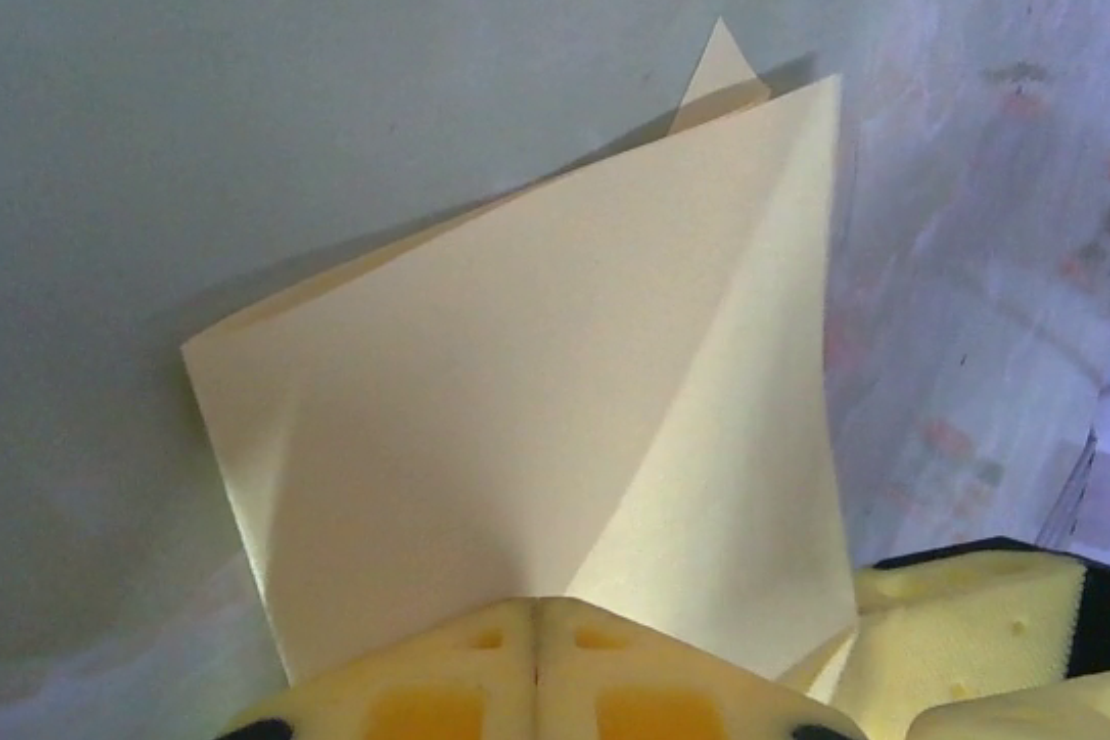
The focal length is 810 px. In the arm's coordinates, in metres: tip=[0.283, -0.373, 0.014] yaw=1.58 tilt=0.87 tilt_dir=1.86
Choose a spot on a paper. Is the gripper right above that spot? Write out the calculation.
Paper: at (557, 395)
Where the gripper would land: (536, 589)
Error right in the image ≈ 0.002 m
Error up in the image ≈ 0.025 m
Image right, in the arm's axes = (cos(yaw), sin(yaw)) = (cos(1.58), sin(1.58)) = (-0.009, 1.000)
Image up, in the arm's axes = (-sin(yaw), cos(yaw)) = (-1.000, -0.009)
Move = error right × image right + error up × image up = 0.002 × (-0.009, 1.000) + 0.025 × (-1.000, -0.009) = (-0.025, 0.002) m
Target = tip + move = (0.283, -0.373) + (-0.025, 0.002) = (0.258, -0.371) m
Distance to move = √((-0.025)² + 0.002²) = 0.025 m
Lined up (within 0.02 m)? 0.025 ≥ 0.02, so no
